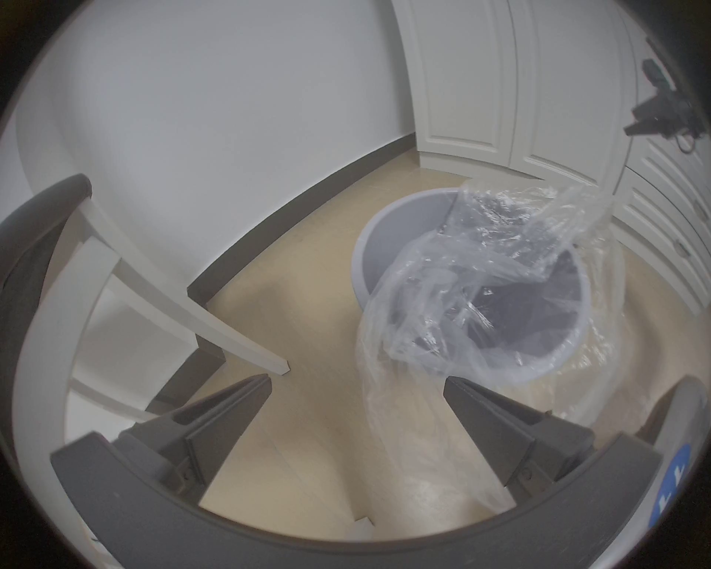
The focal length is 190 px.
Question: In this picture, how far from the camera is point (x=259, y=244)? Answer in centimetres. Tell me briefly.
Answer: Approximately 64.9 centimeters.

Question: what is distance between point (x=259, y=244) and point (x=305, y=118)
Answer in centimetres. Tell me briefly.
Answer: Close to 48.6 centimeters.

Question: What's the distance to point (x=305, y=118) from the camera position? Answer in centimetres. Tell me briefly.
Answer: About 53.4 centimeters from the camera.

Question: Camera distance of point (x=298, y=404)? Answer in centimetres. Tell me briefly.
Answer: About 32.8 centimeters.

Question: From this vantage point, how far off is point (x=296, y=278)? Answer in centimetres. Tell me briefly.
Answer: Roughly 54.0 centimeters from the viewpoint.

Question: So how far away from us is point (x=226, y=370) in this picture? Answer in centimetres. Tell me briefly.
Answer: Looks like 40.5 centimeters.

